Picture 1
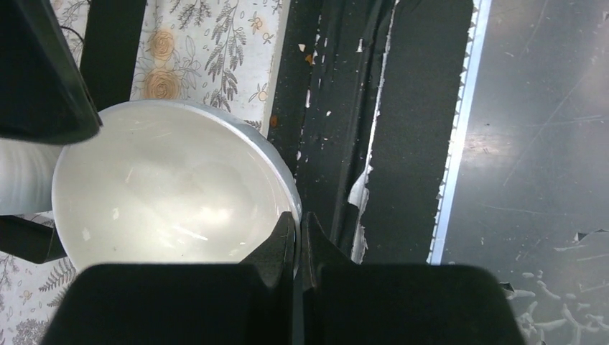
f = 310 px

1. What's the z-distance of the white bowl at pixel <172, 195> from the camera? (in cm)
18.5 centimeters.
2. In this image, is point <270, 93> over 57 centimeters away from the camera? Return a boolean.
False
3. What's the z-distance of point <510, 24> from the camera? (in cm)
22.5 centimeters.
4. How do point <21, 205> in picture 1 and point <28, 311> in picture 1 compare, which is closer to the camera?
Point <21, 205> in picture 1.
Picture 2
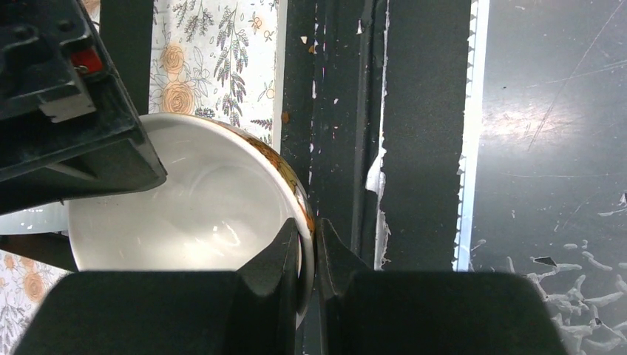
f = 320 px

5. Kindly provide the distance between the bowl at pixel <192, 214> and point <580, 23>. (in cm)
26.7 centimeters.
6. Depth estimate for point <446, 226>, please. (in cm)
23.5 centimeters.
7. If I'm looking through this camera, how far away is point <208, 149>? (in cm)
15.1 centimeters.
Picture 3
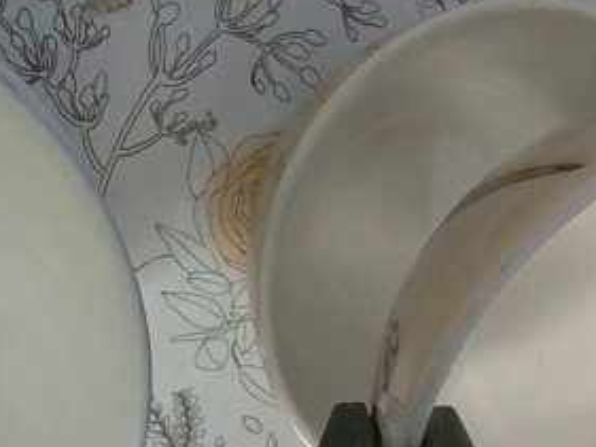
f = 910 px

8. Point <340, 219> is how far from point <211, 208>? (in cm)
3.3 centimeters.
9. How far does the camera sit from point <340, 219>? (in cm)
22.6 centimeters.
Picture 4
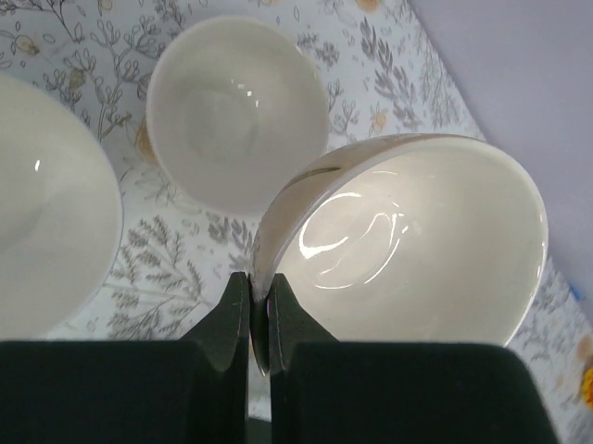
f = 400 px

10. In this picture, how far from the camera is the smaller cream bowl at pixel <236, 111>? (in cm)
29.0 centimeters.
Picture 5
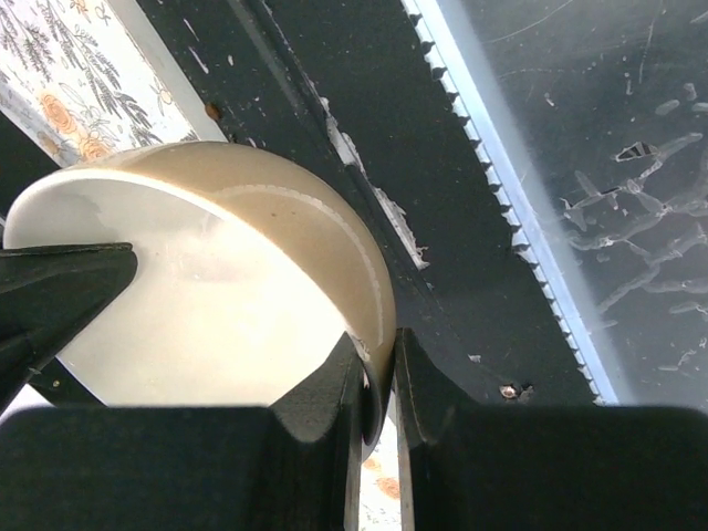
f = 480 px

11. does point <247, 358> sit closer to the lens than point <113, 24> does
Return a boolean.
True
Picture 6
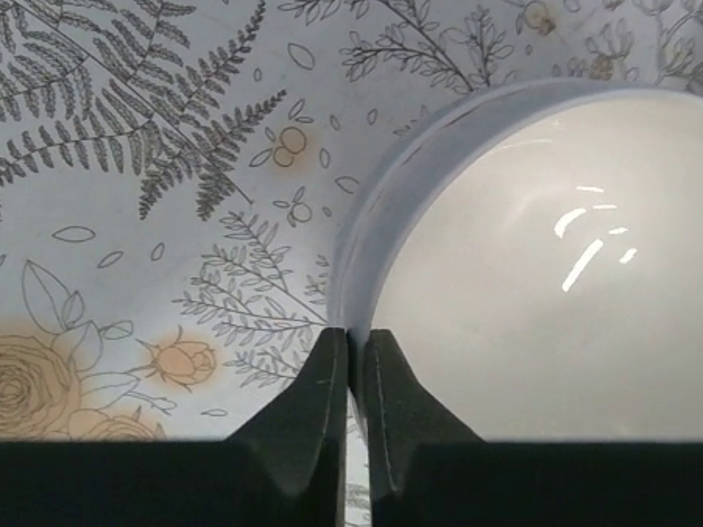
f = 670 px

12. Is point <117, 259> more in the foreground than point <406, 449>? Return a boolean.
False
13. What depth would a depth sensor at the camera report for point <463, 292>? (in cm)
18.8 centimeters.
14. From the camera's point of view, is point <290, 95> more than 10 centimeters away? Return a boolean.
True
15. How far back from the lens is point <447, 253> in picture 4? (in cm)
18.4 centimeters.
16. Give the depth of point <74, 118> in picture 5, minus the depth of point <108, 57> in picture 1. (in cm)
9.2 centimeters.
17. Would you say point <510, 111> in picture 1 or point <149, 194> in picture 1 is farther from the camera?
Point <510, 111> in picture 1.
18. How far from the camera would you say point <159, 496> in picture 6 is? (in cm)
3.3 centimeters.
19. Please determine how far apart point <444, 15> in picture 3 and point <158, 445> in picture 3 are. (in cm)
13.4 centimeters.
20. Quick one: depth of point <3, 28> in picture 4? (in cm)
21.5 centimeters.
